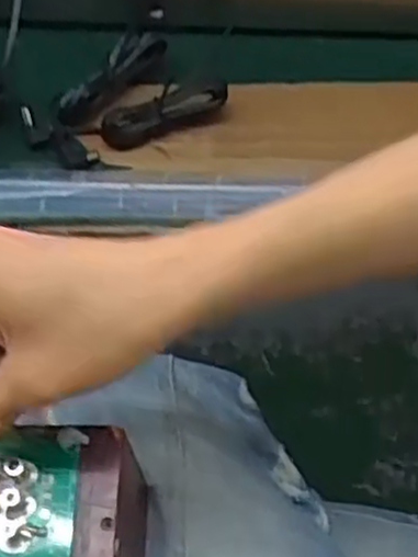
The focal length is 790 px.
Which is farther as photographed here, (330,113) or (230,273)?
(330,113)

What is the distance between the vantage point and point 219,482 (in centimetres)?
48.7

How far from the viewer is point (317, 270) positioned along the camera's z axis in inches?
14.46

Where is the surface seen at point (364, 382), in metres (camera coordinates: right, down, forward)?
(0.247, 0.164, 1.234)

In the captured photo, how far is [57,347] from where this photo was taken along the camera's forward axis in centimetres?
32.9

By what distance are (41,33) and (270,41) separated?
0.155 metres

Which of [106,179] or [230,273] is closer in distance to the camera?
[230,273]

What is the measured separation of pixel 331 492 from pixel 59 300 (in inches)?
35.98

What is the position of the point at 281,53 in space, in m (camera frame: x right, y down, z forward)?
(0.051, -0.153, 0.573)

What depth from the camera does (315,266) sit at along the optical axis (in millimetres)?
365

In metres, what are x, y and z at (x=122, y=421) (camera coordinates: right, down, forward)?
(-0.055, 0.092, 0.504)

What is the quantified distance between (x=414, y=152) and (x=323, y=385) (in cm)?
88.5

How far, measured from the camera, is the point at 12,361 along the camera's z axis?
33.4 centimetres

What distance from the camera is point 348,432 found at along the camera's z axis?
1194 mm

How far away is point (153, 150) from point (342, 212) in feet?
0.617

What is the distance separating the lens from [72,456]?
0.385 m

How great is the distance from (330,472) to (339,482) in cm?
2.2

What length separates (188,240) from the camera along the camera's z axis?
35.3 centimetres

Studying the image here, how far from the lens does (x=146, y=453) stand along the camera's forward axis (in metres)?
0.491

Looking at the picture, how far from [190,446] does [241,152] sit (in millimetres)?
186
